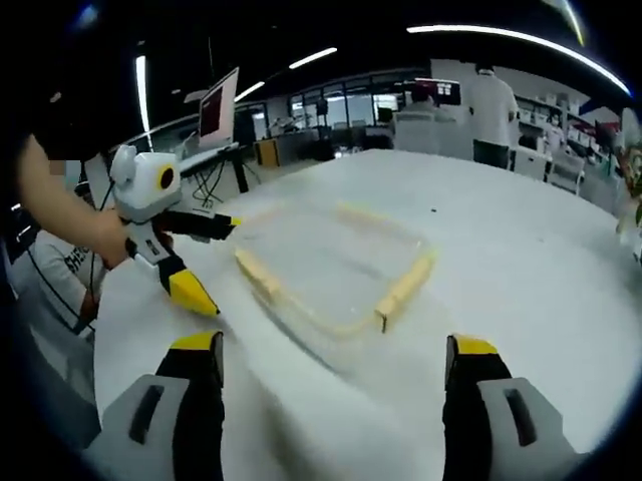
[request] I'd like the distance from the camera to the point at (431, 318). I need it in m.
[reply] 0.171
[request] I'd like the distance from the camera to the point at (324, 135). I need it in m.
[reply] 4.831
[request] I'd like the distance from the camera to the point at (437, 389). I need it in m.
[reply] 0.114
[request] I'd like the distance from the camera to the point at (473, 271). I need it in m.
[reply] 0.208
